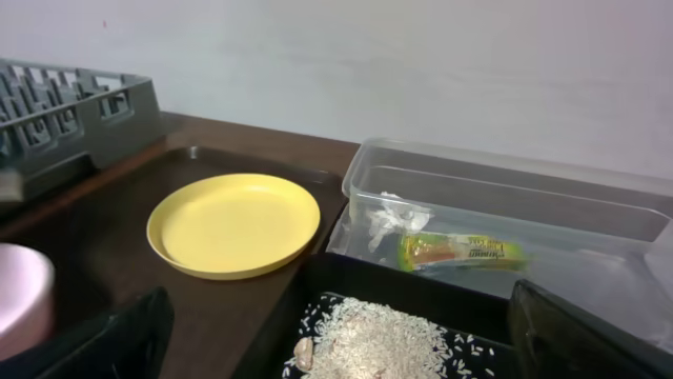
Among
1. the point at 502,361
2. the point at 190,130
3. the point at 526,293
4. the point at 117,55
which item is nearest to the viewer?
the point at 526,293

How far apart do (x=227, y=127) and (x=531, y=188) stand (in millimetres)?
531

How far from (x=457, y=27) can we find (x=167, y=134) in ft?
1.716

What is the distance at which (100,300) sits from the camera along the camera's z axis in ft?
0.960

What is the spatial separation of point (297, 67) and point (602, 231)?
0.497m

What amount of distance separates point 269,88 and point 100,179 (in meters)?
0.314

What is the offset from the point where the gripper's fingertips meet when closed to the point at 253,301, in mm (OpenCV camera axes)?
(-70, 65, 205)

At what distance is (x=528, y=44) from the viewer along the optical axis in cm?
48.2

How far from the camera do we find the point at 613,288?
34.2cm

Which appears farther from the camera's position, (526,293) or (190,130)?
(190,130)

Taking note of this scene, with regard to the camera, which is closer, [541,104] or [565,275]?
[565,275]

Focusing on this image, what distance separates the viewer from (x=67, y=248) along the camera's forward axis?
1.133ft

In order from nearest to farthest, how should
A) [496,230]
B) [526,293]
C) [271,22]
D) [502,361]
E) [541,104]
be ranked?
[526,293], [502,361], [496,230], [541,104], [271,22]

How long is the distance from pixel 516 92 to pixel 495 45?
7.7cm

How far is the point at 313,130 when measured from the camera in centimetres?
64.4

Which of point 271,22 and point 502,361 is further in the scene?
point 271,22

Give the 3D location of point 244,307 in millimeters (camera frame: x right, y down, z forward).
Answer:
(-77, 103, 294)

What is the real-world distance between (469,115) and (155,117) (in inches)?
20.97

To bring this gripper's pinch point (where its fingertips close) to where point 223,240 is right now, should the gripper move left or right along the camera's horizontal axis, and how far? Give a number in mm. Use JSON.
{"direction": "left", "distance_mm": 118}

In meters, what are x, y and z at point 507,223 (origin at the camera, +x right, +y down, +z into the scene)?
(0.199, 0.041, 0.389)

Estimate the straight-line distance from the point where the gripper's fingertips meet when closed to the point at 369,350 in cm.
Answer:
19.3

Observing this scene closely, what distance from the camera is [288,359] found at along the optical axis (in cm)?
25.6

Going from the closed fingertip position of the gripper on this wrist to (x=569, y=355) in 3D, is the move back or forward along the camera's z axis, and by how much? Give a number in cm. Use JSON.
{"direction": "back", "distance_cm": 2.7}

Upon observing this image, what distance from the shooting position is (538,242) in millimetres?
389

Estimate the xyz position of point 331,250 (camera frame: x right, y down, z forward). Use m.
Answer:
(-0.002, 0.065, 0.357)

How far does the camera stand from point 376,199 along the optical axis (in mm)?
351

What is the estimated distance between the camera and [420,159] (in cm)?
37.7
